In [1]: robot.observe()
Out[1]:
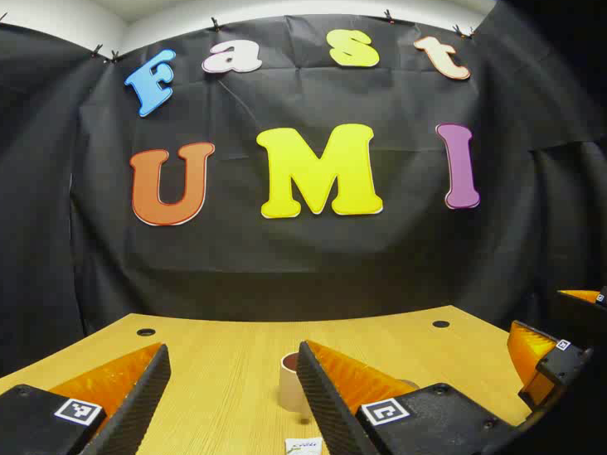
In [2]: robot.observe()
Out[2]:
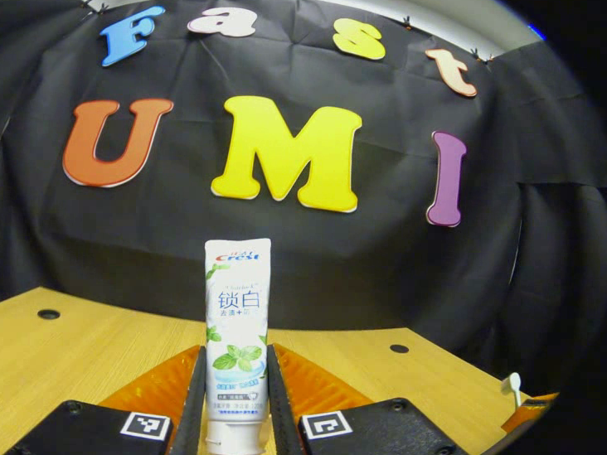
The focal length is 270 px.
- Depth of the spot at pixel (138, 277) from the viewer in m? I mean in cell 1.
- The spot at pixel (138, 277) sits about 0.648 metres away.
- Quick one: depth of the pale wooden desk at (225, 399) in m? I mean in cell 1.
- I'd say 0.322 metres.
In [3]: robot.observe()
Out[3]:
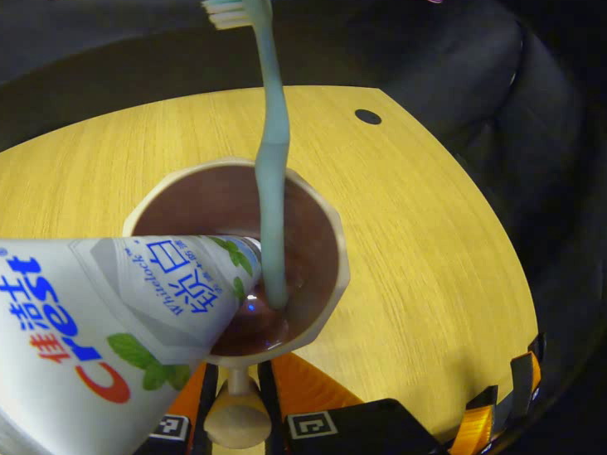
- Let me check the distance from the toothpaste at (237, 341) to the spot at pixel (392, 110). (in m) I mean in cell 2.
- My estimate is 0.752 metres.
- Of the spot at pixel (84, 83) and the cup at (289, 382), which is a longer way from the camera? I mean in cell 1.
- The spot at pixel (84, 83) sits farther back.
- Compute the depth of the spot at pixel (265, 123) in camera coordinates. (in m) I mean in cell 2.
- About 0.582 metres from the camera.
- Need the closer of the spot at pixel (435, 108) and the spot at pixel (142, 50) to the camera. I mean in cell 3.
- That would be the spot at pixel (142, 50).
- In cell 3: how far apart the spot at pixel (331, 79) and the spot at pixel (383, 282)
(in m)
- I get 0.488 metres.
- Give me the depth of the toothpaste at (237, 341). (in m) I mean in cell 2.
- I'd say 0.109 metres.
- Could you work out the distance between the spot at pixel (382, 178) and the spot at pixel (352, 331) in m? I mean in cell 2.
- The distance is about 0.432 metres.
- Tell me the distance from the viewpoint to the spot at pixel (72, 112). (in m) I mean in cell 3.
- Approximately 0.363 metres.
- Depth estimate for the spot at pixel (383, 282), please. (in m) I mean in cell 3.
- Looks like 0.247 metres.
